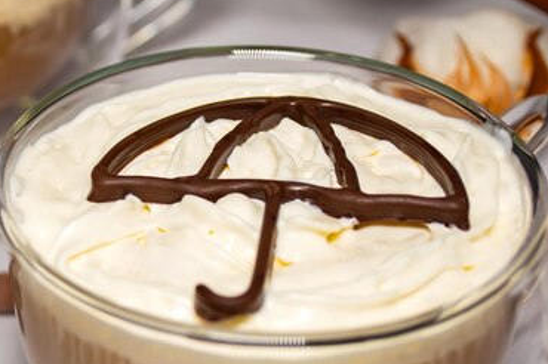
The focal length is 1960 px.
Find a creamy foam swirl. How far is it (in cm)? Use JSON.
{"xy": [230, 225], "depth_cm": 33.5}
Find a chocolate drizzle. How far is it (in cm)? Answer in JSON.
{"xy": [280, 188], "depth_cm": 34.2}
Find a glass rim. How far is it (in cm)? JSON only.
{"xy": [285, 338], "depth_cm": 31.4}
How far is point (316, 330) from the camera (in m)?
0.32
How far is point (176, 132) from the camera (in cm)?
36.7
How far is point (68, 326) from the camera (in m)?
0.33
